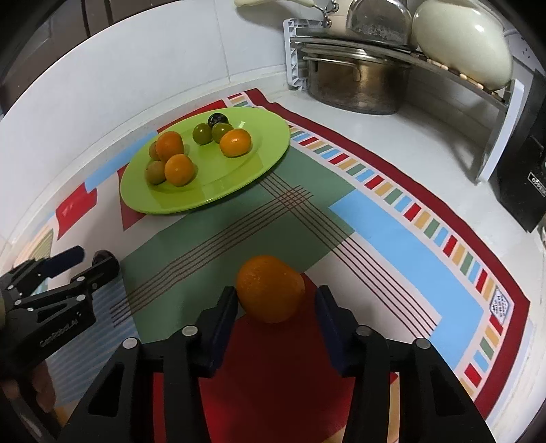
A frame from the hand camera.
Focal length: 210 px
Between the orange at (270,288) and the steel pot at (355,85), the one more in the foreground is the orange.
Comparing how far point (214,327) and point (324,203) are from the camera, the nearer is point (214,327).
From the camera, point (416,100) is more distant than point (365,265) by 18.0 cm.
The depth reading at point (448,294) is 11.9 cm.
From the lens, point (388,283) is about 13.3 cm away.
